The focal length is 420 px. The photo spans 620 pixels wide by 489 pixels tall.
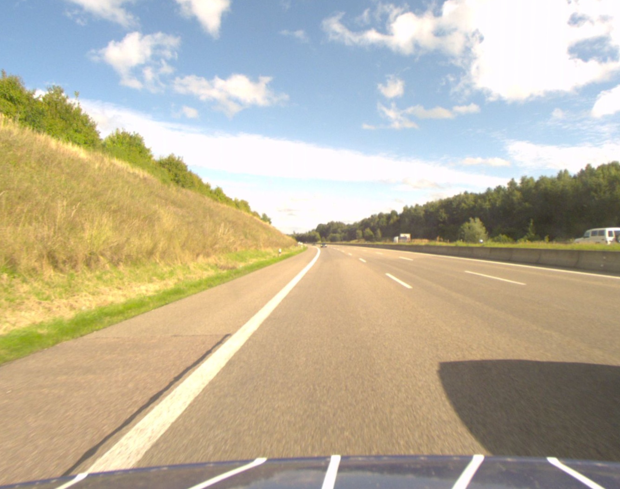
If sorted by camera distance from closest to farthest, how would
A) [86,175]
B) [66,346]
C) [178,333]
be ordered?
[66,346], [178,333], [86,175]

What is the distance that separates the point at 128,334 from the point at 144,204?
23.0 meters

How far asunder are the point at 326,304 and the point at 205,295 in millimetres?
4918

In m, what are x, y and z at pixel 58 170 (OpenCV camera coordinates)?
(-13.91, -4.15, 24.58)

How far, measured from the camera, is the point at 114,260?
1625 centimetres

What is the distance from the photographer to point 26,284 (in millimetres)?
11586

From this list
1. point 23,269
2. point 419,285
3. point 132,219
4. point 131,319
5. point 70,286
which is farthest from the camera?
point 132,219

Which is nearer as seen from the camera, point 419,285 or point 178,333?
point 178,333

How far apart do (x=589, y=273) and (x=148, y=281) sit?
15439 millimetres

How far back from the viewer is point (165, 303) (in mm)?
12011

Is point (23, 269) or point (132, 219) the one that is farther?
point (132, 219)

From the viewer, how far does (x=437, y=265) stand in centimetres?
2348

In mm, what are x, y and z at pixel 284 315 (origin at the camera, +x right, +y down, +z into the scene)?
(-532, 1618, 9678)

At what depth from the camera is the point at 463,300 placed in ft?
35.0

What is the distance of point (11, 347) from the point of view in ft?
23.2

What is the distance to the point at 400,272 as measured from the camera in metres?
19.7

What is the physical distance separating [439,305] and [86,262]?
11.4 m

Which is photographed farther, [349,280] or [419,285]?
[349,280]

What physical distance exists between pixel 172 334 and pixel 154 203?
27.9m

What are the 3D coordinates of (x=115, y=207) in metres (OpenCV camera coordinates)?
(-10.31, -1.97, 23.42)

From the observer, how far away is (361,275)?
19330 mm

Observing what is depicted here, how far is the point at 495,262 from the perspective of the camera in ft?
78.2

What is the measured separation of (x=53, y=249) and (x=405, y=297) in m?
11.0
